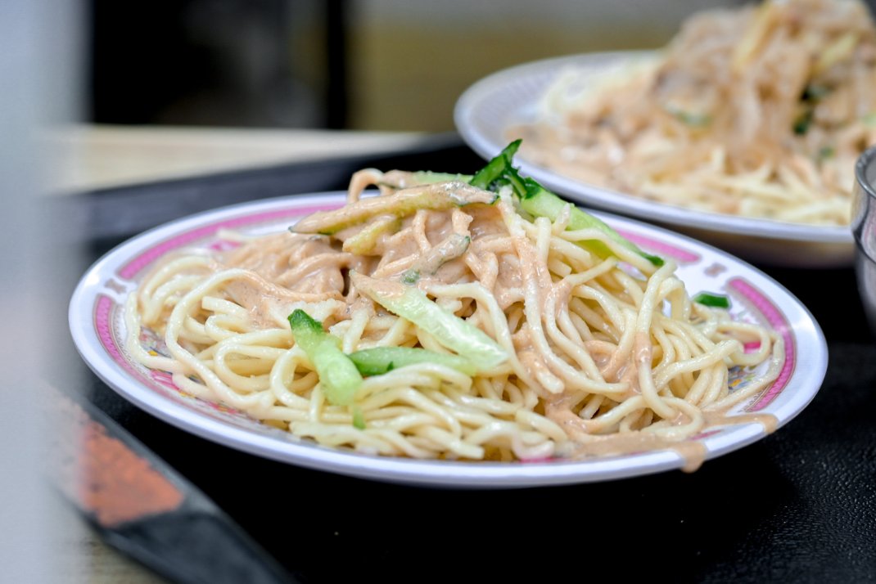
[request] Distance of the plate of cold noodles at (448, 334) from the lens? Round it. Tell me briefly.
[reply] The camera is 40 centimeters from the plate of cold noodles at (448, 334).
